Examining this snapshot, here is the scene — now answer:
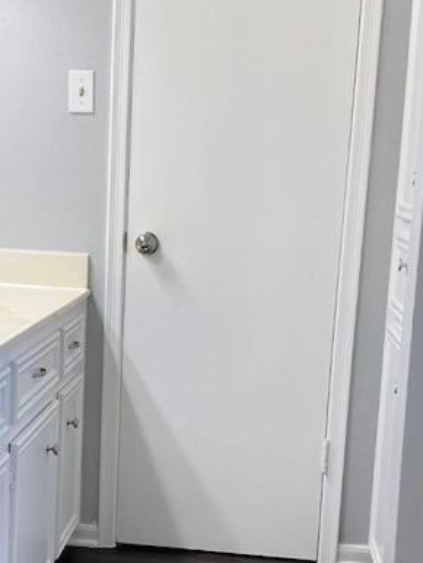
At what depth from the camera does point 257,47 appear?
2.68m

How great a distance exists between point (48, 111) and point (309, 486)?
1357 millimetres

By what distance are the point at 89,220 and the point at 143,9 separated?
61 centimetres

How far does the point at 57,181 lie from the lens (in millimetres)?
2745

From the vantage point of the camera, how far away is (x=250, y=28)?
2.68 m

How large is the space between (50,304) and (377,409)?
1.02 m

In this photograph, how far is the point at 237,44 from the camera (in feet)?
8.79

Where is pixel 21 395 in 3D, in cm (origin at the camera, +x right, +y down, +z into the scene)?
(-42, 25, 203)

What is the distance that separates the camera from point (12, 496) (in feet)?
6.49

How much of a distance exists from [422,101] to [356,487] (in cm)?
123

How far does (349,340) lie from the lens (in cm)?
274

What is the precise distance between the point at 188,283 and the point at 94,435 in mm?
556

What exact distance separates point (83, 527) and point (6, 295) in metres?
0.80

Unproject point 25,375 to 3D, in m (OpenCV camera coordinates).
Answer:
(-0.42, 0.21, 2.06)

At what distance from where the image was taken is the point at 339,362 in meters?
2.75

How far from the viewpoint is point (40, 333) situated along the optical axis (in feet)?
7.20

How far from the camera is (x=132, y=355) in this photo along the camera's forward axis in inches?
110

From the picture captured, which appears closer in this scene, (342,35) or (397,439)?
(397,439)

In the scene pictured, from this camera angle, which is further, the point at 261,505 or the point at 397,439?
the point at 261,505

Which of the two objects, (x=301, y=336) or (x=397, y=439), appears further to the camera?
(x=301, y=336)

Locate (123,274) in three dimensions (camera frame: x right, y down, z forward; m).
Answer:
(-0.26, -0.02, 2.76)
